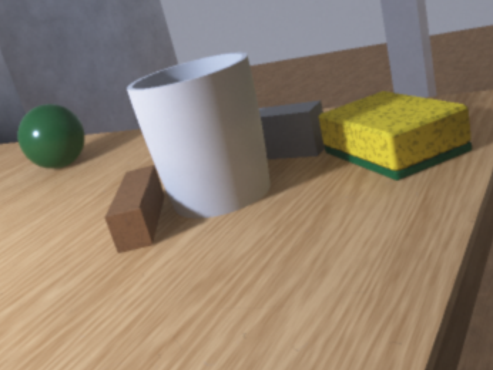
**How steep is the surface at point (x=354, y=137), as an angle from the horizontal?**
90 degrees.

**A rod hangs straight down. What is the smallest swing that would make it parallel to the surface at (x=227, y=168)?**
5 degrees.

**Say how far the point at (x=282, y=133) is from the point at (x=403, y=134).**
111 millimeters.

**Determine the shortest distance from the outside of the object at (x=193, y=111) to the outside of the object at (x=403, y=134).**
49 millimeters.

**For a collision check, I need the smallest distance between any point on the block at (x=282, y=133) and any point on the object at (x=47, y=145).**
204 millimeters.

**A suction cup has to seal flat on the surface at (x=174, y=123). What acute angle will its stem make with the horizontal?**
2 degrees.

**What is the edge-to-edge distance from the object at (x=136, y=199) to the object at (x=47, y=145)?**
166 millimeters.

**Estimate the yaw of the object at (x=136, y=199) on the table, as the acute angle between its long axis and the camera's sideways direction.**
88 degrees.

